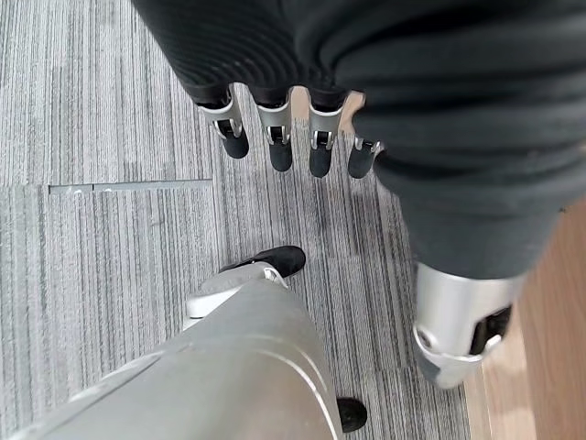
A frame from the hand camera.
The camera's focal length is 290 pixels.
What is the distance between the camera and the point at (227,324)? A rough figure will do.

157 mm

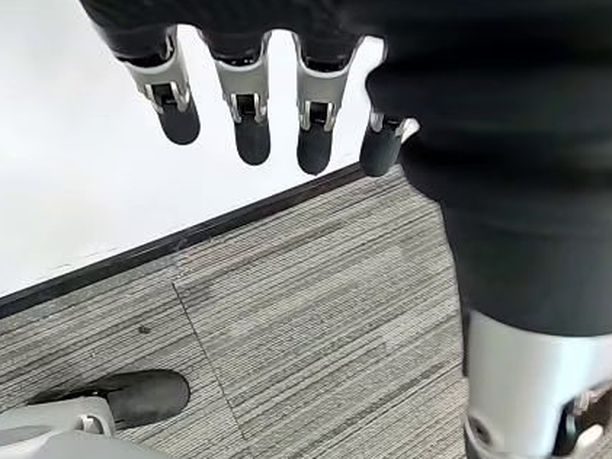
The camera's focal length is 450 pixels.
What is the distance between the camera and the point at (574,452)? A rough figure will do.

75 mm

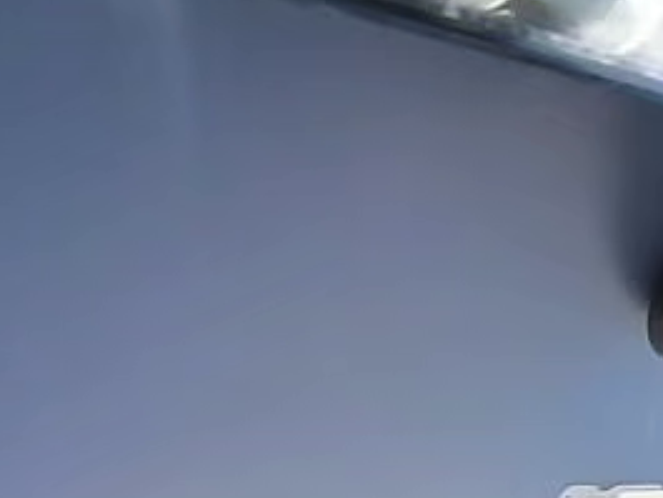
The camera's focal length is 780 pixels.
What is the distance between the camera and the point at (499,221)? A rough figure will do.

88 mm

